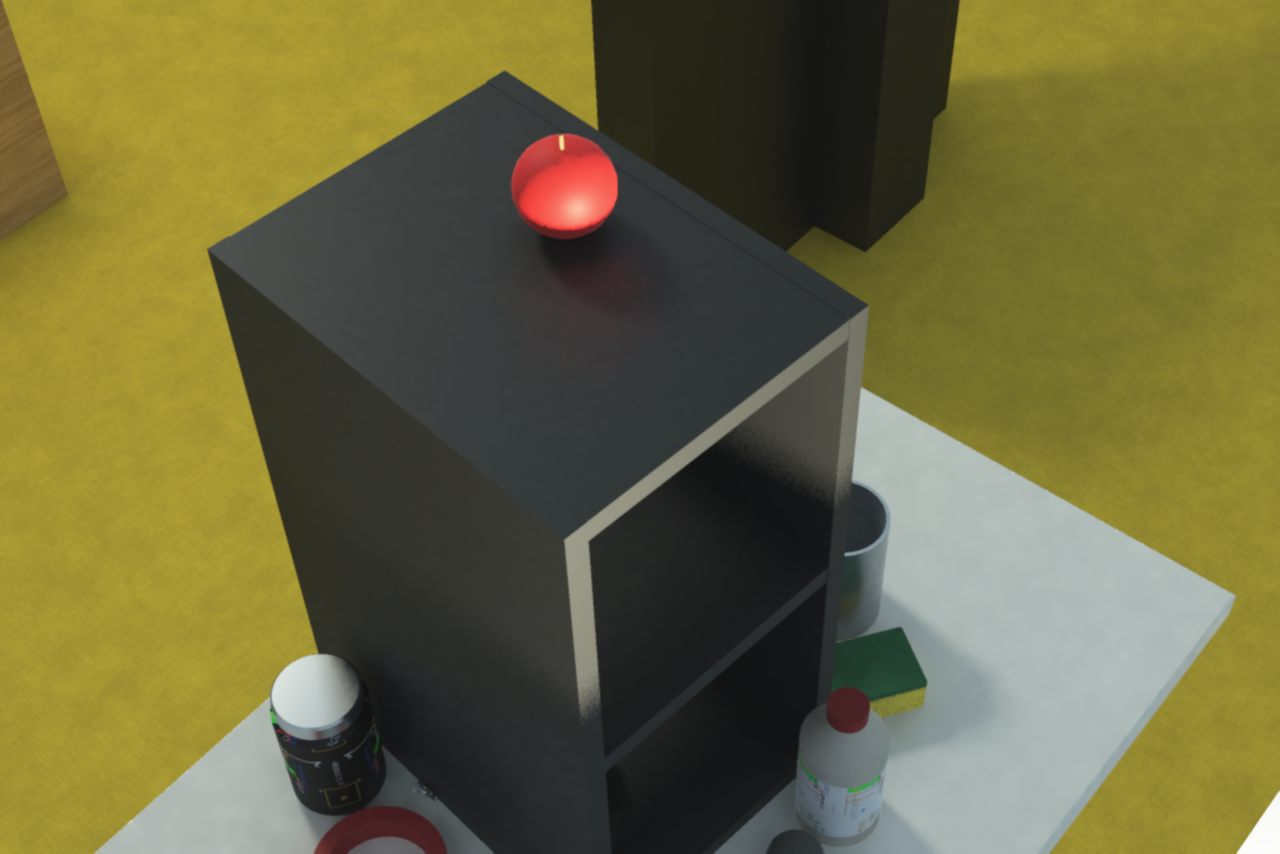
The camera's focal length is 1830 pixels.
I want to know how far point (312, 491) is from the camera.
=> 1.20 metres
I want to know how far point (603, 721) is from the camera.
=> 1.14 metres
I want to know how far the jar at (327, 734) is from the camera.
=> 1.30 metres
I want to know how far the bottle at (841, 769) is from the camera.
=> 1.28 metres
